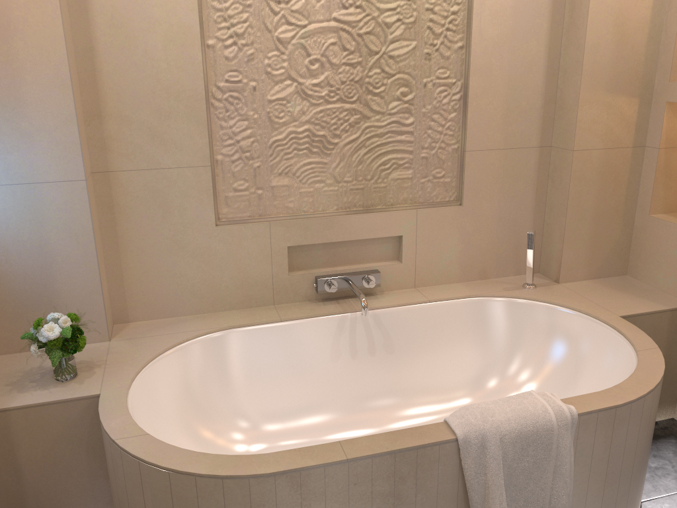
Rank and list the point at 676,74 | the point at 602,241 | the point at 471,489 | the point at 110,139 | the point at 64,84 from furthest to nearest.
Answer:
the point at 602,241
the point at 676,74
the point at 110,139
the point at 64,84
the point at 471,489

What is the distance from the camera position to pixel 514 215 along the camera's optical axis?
2668 millimetres

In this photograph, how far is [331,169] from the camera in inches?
94.1

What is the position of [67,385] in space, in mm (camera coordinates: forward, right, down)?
(1866, -864, 418)

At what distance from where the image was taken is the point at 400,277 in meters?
2.60

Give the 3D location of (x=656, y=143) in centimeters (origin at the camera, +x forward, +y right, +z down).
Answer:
(251, 136, -47)

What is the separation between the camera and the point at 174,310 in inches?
92.7

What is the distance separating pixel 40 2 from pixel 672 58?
2.35 m

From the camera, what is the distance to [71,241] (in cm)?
202

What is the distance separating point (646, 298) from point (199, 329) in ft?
6.07

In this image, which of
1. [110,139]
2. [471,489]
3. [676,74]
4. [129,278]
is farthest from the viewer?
[676,74]

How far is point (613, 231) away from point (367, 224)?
3.73 feet

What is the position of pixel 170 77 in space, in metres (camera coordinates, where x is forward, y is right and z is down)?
(2.10, -0.60, -0.63)

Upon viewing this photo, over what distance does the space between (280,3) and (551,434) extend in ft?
5.62

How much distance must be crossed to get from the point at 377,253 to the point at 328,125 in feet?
1.97

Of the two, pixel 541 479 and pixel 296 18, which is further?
pixel 296 18

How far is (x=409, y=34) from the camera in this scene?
232cm

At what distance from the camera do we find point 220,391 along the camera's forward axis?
2.23 metres

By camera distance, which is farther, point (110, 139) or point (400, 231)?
point (400, 231)

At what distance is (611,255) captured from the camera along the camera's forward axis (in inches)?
106

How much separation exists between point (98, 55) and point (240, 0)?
0.53 m

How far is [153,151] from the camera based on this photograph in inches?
84.9

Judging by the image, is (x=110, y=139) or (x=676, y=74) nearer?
(x=110, y=139)
